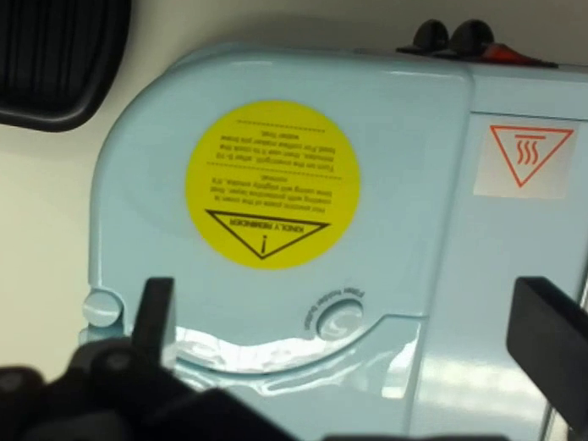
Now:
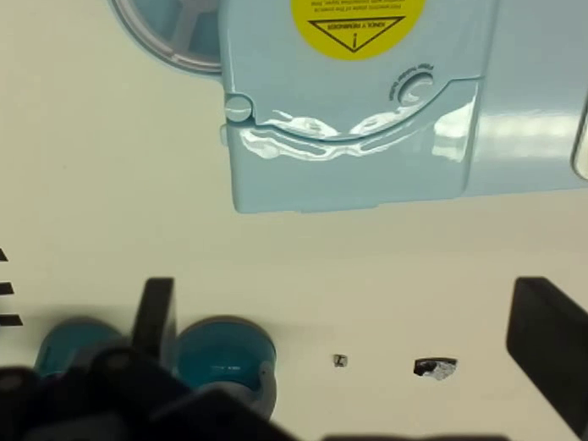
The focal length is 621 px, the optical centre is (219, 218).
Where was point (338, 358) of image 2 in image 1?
out of view
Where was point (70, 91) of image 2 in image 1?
out of view
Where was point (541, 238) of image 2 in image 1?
out of view
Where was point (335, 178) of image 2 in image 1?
hidden
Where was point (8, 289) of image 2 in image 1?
out of view
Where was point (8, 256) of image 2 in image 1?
out of view
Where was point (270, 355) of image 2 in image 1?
out of view
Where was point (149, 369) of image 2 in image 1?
on the gripper
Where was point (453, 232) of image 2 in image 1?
out of view
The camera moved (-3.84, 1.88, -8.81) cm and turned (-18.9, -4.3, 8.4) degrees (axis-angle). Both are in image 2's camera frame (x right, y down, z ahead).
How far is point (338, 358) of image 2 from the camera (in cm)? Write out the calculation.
In image 1: out of view, so can't triangulate
Depth ≈ 78.0 cm
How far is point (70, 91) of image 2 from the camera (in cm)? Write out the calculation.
In image 1: out of view, so can't triangulate
Depth ≈ 56.3 cm
